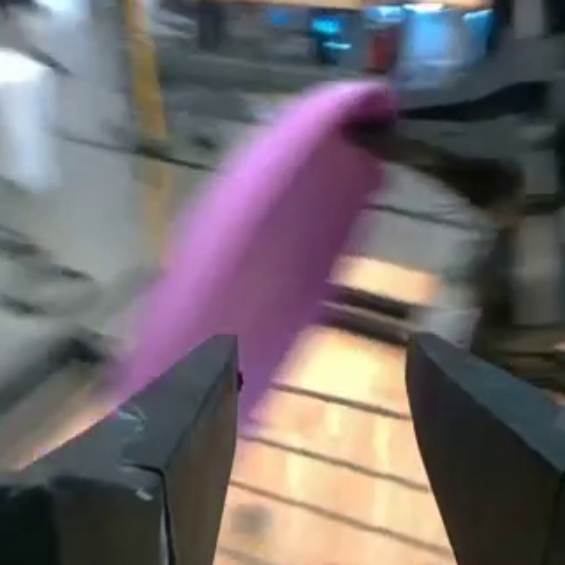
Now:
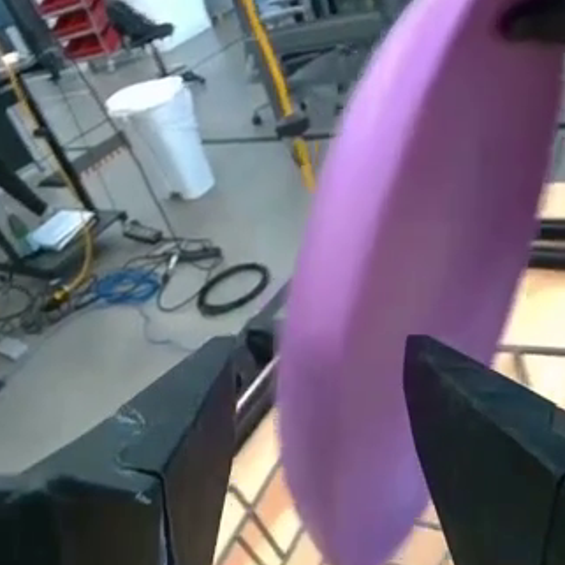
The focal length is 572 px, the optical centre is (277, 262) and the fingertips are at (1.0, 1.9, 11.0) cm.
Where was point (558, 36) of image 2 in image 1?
[385, 153]
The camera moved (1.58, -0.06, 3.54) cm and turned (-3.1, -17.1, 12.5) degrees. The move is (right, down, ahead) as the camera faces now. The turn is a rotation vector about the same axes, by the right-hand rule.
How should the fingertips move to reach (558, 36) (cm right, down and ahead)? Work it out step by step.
Same point in image 1: (385, 153)
Lens distortion: small, but the point shifts too little to triangulate reliably
Depth ≈ 19.5 cm
Right of the camera ≈ 9.7 cm
Down from the camera ≈ -7.8 cm
Offset = (right, down, depth) - fingertips = (9.7, -7.8, 19.5) - (1.0, 1.9, 11.0) = (8.7, -9.7, 8.5) cm
Would closing now pinch that exact spot? no
